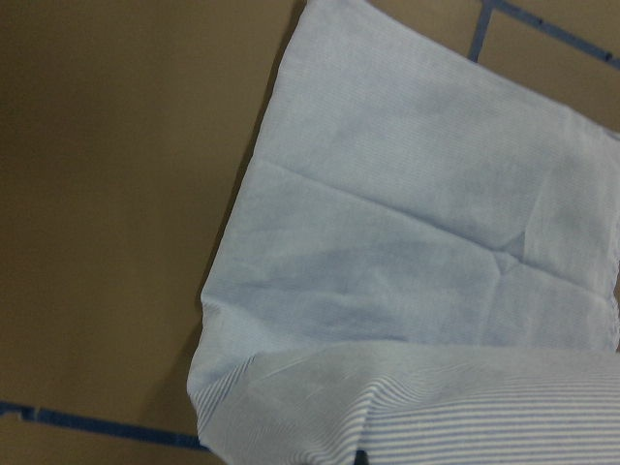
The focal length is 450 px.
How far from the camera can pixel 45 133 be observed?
30.2 cm

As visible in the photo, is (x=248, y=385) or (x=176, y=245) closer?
(x=248, y=385)

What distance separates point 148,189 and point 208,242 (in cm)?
5.6

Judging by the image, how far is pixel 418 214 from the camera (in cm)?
35.9

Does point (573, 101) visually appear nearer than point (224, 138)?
No

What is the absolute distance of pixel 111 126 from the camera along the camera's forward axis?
311 mm

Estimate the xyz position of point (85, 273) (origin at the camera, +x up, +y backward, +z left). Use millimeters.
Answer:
(-27, -313, 156)

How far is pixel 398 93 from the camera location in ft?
1.146

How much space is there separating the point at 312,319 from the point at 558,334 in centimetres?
22.6

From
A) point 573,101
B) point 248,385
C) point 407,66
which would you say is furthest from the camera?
point 573,101

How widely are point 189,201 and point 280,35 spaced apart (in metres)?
0.140

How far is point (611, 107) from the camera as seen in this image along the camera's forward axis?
1.323 ft

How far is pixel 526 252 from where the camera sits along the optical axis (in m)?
0.383

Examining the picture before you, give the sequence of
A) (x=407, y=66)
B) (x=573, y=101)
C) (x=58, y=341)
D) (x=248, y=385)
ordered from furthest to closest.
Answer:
(x=573, y=101)
(x=407, y=66)
(x=58, y=341)
(x=248, y=385)

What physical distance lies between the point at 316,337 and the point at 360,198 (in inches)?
4.44

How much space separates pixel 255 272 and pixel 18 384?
0.584ft

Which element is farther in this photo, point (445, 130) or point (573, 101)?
point (573, 101)

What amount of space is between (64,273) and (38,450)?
0.126 meters

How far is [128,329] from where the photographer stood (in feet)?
1.057

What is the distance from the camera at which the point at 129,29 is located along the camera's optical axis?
1.013 feet

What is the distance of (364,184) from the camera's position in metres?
0.349

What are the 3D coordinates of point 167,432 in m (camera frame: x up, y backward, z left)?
(-0.146, -0.332, 0.106)

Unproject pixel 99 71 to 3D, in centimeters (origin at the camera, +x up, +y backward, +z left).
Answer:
(11.2, -30.6, 14.4)
